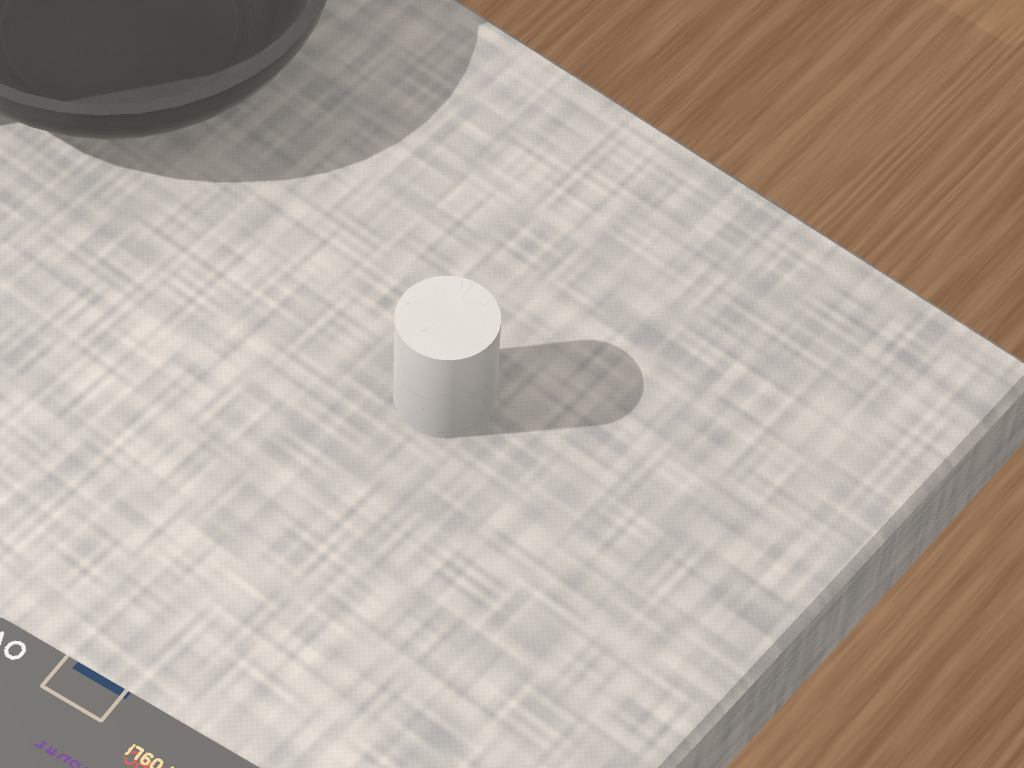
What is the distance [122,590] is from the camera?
669 millimetres

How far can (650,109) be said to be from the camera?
1.913 meters

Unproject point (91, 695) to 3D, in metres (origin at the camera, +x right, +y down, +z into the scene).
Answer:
(-0.081, 0.060, 0.653)

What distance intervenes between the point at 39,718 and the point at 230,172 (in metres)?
0.142

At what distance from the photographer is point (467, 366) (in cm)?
67.5

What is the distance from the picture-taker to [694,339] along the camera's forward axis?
0.712 m

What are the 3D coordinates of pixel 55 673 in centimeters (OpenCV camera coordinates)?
(-8.9, 5.6, 65.6)

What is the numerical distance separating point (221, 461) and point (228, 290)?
4.4 centimetres

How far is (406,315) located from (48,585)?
0.089 m

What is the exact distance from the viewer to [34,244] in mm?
720

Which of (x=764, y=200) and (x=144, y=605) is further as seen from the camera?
(x=764, y=200)

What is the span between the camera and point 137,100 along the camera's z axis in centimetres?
74.0

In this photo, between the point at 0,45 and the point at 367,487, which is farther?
the point at 0,45

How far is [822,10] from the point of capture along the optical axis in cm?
196.4

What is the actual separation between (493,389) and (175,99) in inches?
3.61

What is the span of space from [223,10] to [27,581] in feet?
0.505

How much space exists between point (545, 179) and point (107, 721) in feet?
0.536

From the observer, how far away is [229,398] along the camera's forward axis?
0.698 m

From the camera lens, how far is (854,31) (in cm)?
195.5

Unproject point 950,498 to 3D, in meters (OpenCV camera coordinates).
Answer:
(0.092, 0.024, 0.709)

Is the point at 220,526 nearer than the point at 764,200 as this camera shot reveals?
Yes
